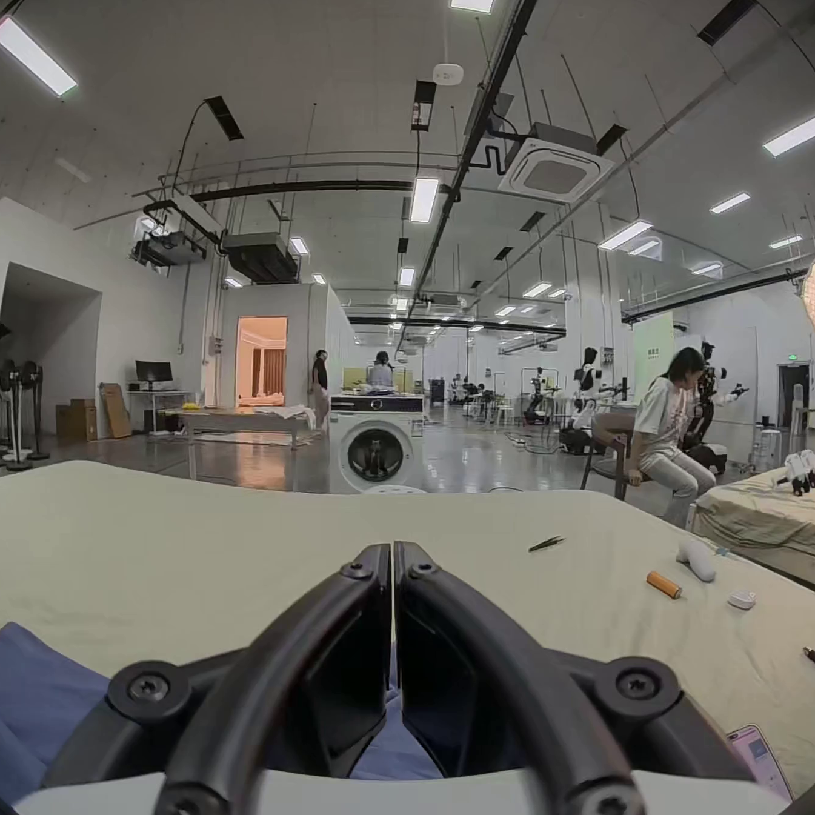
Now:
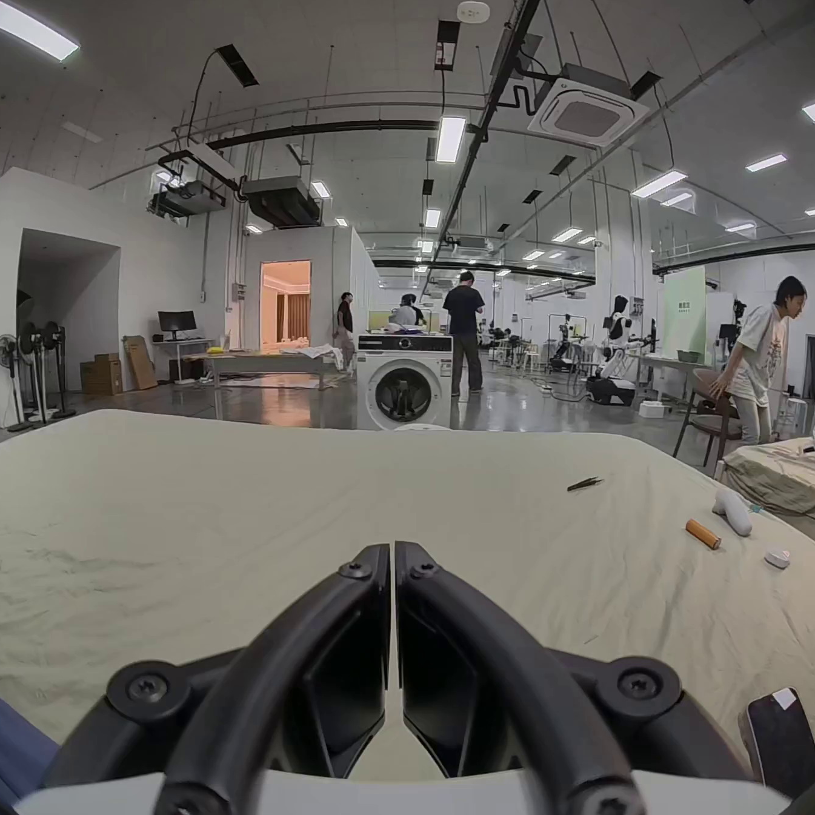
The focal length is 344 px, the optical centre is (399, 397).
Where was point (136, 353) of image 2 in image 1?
[111, 401]
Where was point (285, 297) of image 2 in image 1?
[261, 351]
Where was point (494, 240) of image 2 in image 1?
[467, 297]
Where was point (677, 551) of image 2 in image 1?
[636, 603]
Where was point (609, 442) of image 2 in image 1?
[575, 497]
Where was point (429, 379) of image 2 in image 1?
[401, 439]
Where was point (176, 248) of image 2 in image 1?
[155, 297]
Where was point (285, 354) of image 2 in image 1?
[259, 414]
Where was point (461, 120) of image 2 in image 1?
[435, 181]
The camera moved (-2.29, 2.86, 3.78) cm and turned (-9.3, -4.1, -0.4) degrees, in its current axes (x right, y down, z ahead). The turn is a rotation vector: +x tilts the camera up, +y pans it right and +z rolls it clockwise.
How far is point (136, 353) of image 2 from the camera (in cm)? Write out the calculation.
In image 1: (111, 401)
Lens distortion: too large to triangulate
Depth: about 452.8 cm
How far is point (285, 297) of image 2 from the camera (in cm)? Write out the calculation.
In image 1: (261, 351)
Lens distortion: small
Corrected for the turn = (261, 351) rotated by (9.3, 4.1, 0.4) degrees = (285, 293)
Disparity in y = 293 - 297 = -4 px, too small to triangulate
Depth: about 703.8 cm
